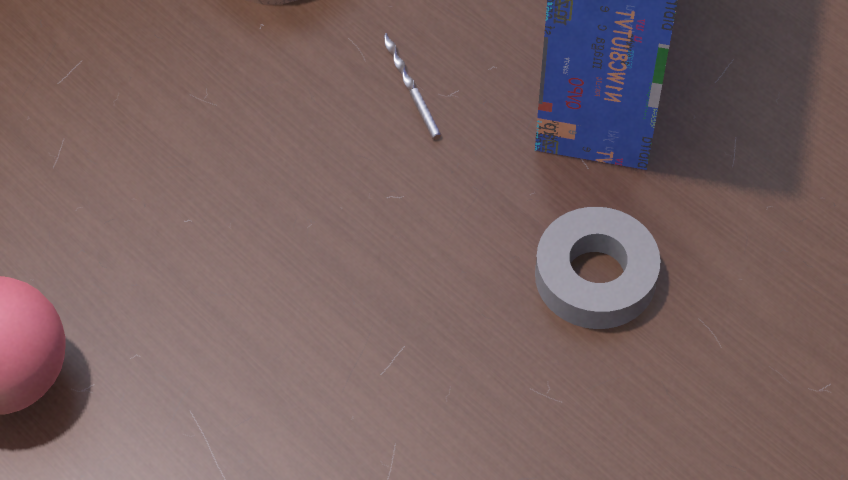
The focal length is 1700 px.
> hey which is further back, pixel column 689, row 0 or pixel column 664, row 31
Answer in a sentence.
I'd go with pixel column 689, row 0.
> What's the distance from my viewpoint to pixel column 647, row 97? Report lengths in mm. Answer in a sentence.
I'd estimate 928 mm.
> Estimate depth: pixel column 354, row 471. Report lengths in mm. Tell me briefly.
Depth: 885 mm.
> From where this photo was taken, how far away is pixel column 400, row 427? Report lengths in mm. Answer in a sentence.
That's 898 mm.
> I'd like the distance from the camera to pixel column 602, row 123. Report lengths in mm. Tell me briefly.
957 mm, roughly.
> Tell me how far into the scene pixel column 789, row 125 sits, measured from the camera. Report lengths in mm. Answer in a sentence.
It's 1002 mm away.
